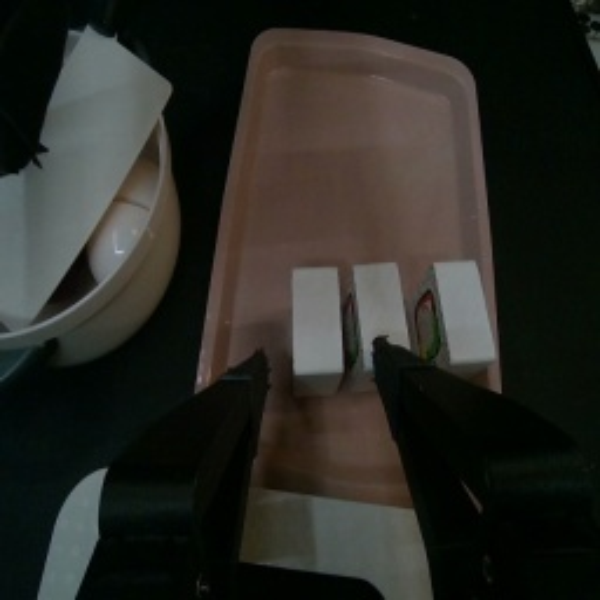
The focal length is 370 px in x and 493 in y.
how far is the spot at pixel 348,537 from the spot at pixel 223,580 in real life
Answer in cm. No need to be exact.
roughly 7 centimeters
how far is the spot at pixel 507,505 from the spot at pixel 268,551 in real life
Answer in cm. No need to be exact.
roughly 10 centimeters
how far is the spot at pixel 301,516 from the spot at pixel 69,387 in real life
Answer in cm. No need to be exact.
roughly 12 centimeters
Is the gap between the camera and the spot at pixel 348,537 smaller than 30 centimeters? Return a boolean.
true
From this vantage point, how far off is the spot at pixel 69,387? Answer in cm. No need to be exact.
roughly 17 centimeters
